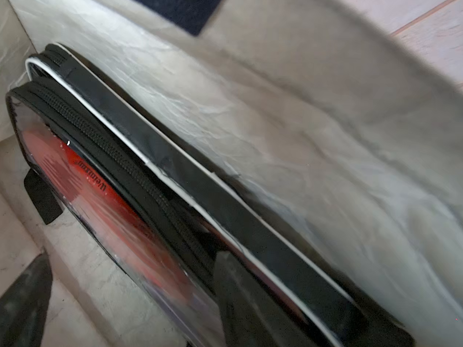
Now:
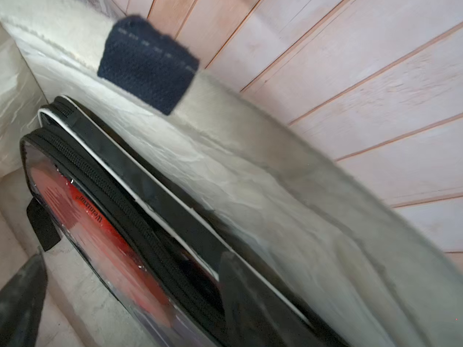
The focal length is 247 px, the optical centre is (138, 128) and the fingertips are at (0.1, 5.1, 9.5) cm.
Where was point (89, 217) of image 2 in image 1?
[90, 184]
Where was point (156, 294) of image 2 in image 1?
[169, 267]
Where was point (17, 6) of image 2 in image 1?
out of view
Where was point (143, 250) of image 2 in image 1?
[156, 220]
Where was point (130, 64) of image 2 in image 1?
out of view
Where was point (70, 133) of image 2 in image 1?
[63, 85]
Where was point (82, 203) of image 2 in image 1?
[82, 168]
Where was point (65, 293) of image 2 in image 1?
[69, 268]
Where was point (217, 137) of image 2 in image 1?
[265, 67]
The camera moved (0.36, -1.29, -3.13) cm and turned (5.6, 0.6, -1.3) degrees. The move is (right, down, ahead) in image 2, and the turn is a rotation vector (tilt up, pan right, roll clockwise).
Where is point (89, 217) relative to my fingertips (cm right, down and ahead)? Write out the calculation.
Same point in image 1: (90, 184)
Lens distortion: small
Corrected for the turn = (90, 184) rotated by (-5.6, -0.6, 1.3) degrees = (84, 209)
Parallax in y = 209 - 217 = -8 px, too small to triangulate
Depth by eye ≈ 17.2 cm
Right of the camera ≈ -3.4 cm
Down from the camera ≈ 5.8 cm
From the fingertips = (right, down, depth) - fingertips = (-3.4, 5.8, 17.2) - (0.1, 5.1, 9.5) = (-3.5, 0.7, 7.7) cm
If I closed now, would that point be between the fingertips? no
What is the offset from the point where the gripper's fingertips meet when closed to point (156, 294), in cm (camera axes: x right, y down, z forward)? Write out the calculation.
Same point in image 1: (169, 267)
Lens distortion: small, but non-square pixels can throw off triangulation
Depth by eye ≈ 16.6 cm
Right of the camera ≈ 1.2 cm
Down from the camera ≈ 10.4 cm
From the fingertips = (right, down, depth) - fingertips = (1.2, 10.4, 16.6) - (0.1, 5.1, 9.5) = (1.1, 5.3, 7.1) cm
If I closed now, would that point be between the fingertips? no
